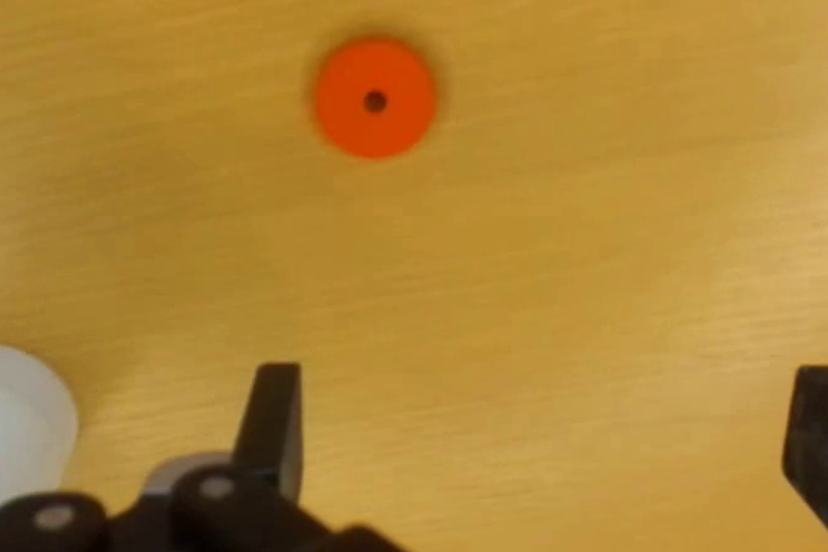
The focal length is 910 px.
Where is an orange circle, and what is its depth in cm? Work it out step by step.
Pixel: (376, 96)
Edges: (375, 37), (375, 158)
Apparent size = 158 − 37 = 121 px
Physical size ≈ 3.6 cm
Distance = focal length × physical size / apparent size = 910 × 3.6 / 121 = 27.1 cm
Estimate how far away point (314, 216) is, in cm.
30.3
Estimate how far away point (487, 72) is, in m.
0.28
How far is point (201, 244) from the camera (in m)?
0.31
